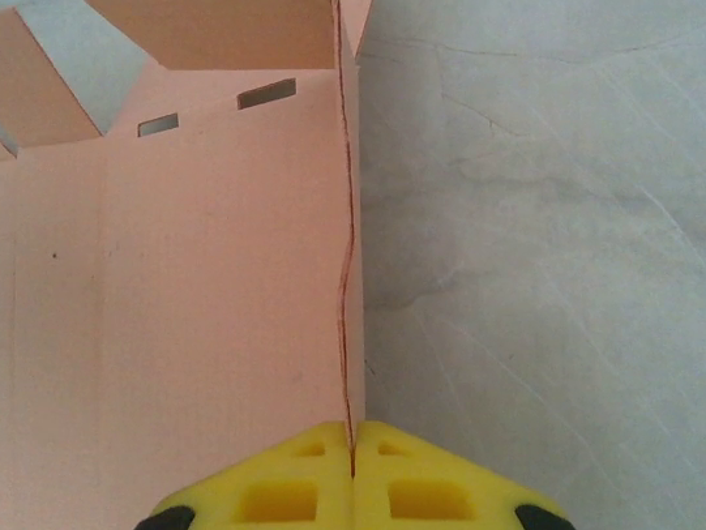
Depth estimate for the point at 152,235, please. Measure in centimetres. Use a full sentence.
The distance from the camera to the point at 152,235 is 15.2 centimetres.
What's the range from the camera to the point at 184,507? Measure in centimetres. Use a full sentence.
The estimated depth of the point at 184,507 from the camera is 6.4 centimetres.
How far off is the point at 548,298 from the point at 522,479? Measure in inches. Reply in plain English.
Straight-line distance, the point at 522,479 to the point at 548,298: 1.9 inches.
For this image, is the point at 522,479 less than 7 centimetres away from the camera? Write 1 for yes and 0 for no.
0
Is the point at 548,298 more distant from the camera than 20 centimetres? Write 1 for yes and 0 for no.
0
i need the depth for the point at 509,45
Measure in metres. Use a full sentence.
Measured from the camera, the point at 509,45 is 0.156 metres away.
